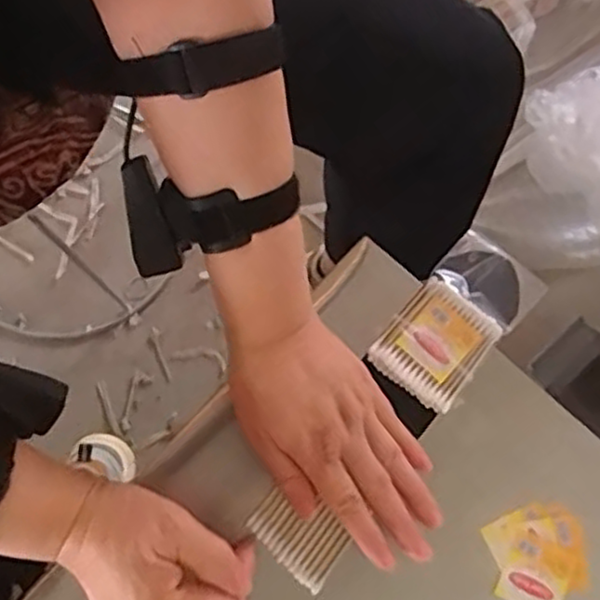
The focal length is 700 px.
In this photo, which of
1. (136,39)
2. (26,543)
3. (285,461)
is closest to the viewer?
(136,39)

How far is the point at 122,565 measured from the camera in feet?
1.25

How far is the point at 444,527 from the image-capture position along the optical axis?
458mm

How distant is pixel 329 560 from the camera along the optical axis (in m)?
0.45

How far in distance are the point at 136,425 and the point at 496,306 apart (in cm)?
55.5

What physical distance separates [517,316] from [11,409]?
0.33 metres

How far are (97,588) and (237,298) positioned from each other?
0.590ft

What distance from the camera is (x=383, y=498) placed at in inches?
17.20

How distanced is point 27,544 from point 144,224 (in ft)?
0.62

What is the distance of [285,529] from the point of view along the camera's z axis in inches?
17.73

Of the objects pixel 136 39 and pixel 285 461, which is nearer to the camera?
pixel 136 39

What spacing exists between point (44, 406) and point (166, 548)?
0.11 meters

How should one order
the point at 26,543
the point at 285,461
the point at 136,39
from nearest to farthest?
1. the point at 136,39
2. the point at 26,543
3. the point at 285,461

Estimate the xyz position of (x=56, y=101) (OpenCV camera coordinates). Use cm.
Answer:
(-18.9, -15.3, 52.1)

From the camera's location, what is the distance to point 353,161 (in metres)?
0.57

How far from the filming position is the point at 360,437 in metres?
0.44

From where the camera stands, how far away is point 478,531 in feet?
1.51

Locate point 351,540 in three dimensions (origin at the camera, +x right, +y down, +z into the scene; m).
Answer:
(0.030, 0.147, 0.446)

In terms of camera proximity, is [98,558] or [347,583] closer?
[98,558]

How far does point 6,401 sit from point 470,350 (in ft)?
0.95

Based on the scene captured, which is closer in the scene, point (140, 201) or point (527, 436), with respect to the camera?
point (140, 201)

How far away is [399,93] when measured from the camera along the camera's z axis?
52.4 centimetres

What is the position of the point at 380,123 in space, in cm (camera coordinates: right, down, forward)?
(6.2, -13.9, 54.6)
